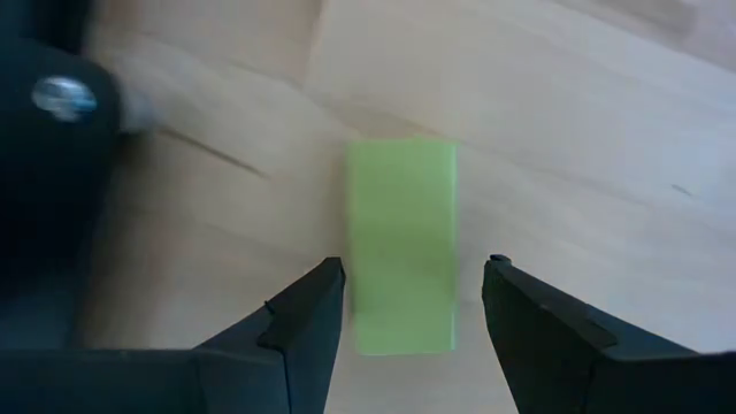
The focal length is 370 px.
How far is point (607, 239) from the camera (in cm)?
12.0
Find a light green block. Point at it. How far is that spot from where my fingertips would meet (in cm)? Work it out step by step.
Where the fingertips would meet: pixel (406, 276), depth ≈ 11.0 cm
Light green block: pixel (401, 244), depth ≈ 10.3 cm
Forward = object depth − fingertip depth = 10.3 − 11.0 = -0.7 cm
Right of the fingertips ≈ -0.2 cm
Down from the fingertips ≈ -1.0 cm
Straight-line distance = √(forward² + right² + down²) = √((-0.7)² + (-0.2)² + (-1.0)²) = 1.2 cm
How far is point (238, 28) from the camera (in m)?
0.10
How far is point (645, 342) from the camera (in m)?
0.06
